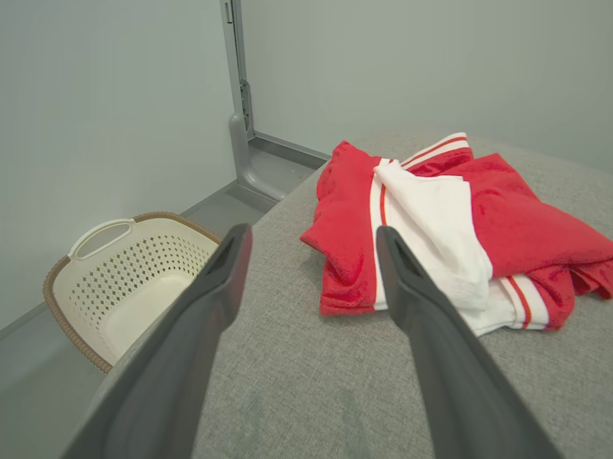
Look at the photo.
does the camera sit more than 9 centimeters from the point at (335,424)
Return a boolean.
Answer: true
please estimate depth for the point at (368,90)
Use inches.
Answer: 29.4 inches
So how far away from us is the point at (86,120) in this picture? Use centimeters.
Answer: 44.7 centimeters
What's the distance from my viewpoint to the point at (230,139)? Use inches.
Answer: 28.6 inches
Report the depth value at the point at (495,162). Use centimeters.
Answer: 26.1 centimeters
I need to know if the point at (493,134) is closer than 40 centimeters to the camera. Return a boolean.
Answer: false
